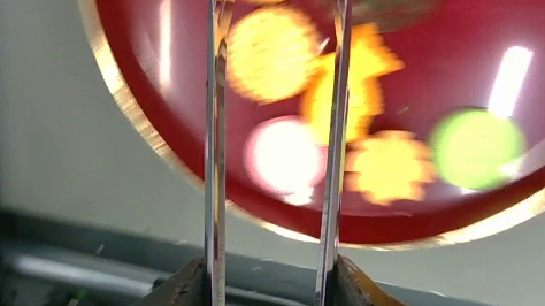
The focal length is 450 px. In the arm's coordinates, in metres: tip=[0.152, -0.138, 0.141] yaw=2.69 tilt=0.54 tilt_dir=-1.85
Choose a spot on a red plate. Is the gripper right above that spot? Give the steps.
Red plate: pixel (453, 0)
Where the gripper would land: (294, 172)
Error right in the image ≈ 0.080 m
Error up in the image ≈ 0.091 m
Image right, in the arm's axes = (cos(yaw), sin(yaw)) = (cos(2.69), sin(2.69)) = (-0.900, 0.436)
Image up, in the arm's axes = (-sin(yaw), cos(yaw)) = (-0.436, -0.900)
Move = error right × image right + error up × image up = 0.080 × (-0.900, 0.436) + 0.091 × (-0.436, -0.900) = (-0.112, -0.047) m
Target = tip + move = (0.152, -0.138) + (-0.112, -0.047) = (0.040, -0.185) m
Distance to move = √((-0.112)² + (-0.047)²) = 0.121 m
Lined up (within 0.02 m)? 0.121 ≥ 0.02, so no
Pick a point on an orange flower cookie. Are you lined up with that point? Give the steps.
Orange flower cookie: pixel (390, 167)
Where the gripper would land: (294, 172)
Error right in the image ≈ 0.053 m
Error up in the image ≈ 0.007 m
Image right, in the arm's axes = (cos(yaw), sin(yaw)) = (cos(2.69), sin(2.69)) = (-0.900, 0.436)
Image up, in the arm's axes = (-sin(yaw), cos(yaw)) = (-0.436, -0.900)
Move = error right × image right + error up × image up = 0.053 × (-0.900, 0.436) + 0.007 × (-0.436, -0.900) = (-0.051, 0.017) m
Target = tip + move = (0.152, -0.138) + (-0.051, 0.017) = (0.101, -0.121) m
Distance to move = √((-0.051)² + 0.017²) = 0.054 m
Lined up (within 0.02 m)? 0.054 ≥ 0.02, so no
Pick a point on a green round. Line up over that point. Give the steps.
Green round: pixel (474, 142)
Where the gripper would land: (294, 172)
Error right in the image ≈ 0.097 m
Error up in the image ≈ 0.020 m
Image right, in the arm's axes = (cos(yaw), sin(yaw)) = (cos(2.69), sin(2.69)) = (-0.900, 0.436)
Image up, in the arm's axes = (-sin(yaw), cos(yaw)) = (-0.436, -0.900)
Move = error right × image right + error up × image up = 0.097 × (-0.900, 0.436) + 0.020 × (-0.436, -0.900) = (-0.096, 0.024) m
Target = tip + move = (0.152, -0.138) + (-0.096, 0.024) = (0.056, -0.114) m
Distance to move = √((-0.096)² + 0.024²) = 0.099 m
Lined up before moving (within 0.02 m)? 0.099 ≥ 0.02, so no
